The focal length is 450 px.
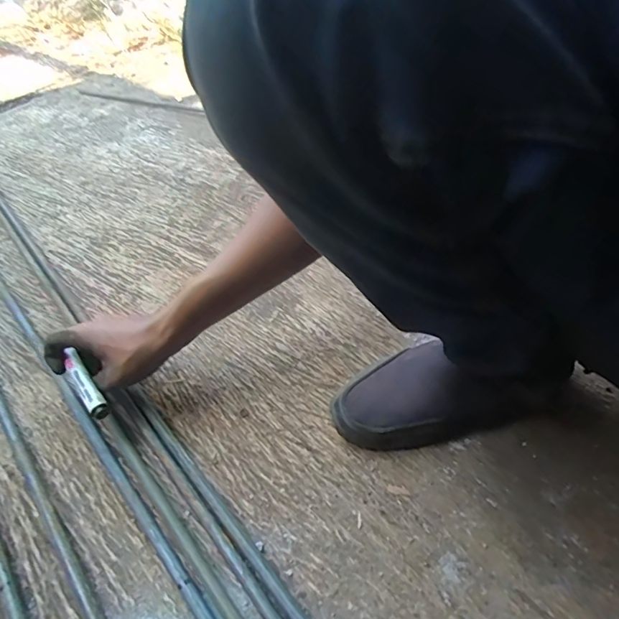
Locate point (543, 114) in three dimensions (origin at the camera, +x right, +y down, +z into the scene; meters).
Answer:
(0.079, -0.066, 0.153)

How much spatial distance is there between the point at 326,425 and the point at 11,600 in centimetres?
29.5

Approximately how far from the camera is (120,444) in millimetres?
452

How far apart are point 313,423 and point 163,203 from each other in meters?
0.538

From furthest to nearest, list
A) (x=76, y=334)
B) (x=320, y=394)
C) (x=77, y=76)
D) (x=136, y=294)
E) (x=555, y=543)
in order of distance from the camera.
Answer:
(x=77, y=76) → (x=136, y=294) → (x=320, y=394) → (x=76, y=334) → (x=555, y=543)

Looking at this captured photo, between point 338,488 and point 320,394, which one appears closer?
point 338,488

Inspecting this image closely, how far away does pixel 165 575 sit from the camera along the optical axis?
372 mm

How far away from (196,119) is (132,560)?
979 millimetres

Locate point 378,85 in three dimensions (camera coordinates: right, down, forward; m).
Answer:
(0.021, -0.069, 0.140)

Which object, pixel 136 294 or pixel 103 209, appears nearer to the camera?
pixel 136 294

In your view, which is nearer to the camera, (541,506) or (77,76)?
(541,506)

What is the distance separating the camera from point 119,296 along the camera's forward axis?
0.630 metres

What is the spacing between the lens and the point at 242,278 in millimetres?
443

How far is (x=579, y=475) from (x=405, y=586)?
195mm

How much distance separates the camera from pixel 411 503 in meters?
0.411

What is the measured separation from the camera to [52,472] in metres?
0.441

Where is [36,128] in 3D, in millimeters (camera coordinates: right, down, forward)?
(-671, -444, 1115)

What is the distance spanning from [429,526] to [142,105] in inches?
47.28

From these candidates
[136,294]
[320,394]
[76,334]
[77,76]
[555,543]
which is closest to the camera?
[555,543]

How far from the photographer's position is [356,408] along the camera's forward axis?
0.436 meters

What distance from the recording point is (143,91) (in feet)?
4.223

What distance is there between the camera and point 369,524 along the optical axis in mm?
398

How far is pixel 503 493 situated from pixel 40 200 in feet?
2.868
